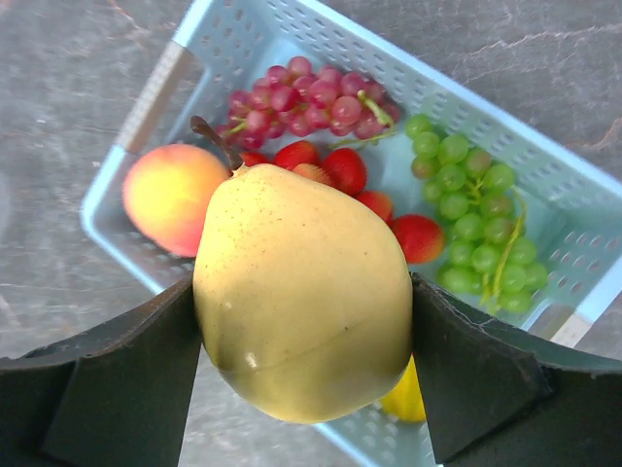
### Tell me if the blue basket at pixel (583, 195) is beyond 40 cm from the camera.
no

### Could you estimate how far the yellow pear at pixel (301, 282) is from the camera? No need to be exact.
10 cm

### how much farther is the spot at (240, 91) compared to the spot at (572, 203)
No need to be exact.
6 cm

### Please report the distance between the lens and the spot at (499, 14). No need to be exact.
28 cm

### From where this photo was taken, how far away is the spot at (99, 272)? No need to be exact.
37 cm

